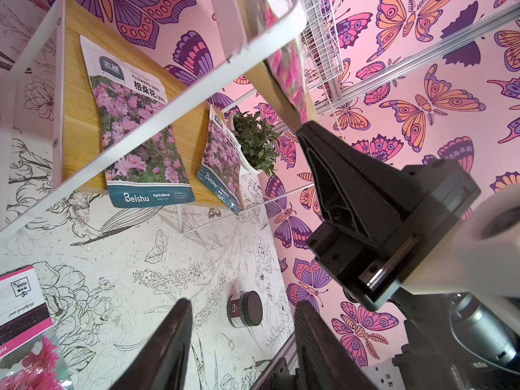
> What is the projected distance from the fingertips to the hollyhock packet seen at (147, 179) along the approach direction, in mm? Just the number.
155
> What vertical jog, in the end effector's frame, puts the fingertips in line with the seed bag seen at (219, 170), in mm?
down 59
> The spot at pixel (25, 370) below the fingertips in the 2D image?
yes
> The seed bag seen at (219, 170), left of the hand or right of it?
left
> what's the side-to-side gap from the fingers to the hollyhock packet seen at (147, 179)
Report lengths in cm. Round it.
left 10
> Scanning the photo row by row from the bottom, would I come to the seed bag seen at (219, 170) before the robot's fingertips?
no
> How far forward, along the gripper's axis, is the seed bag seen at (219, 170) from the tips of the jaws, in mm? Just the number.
269
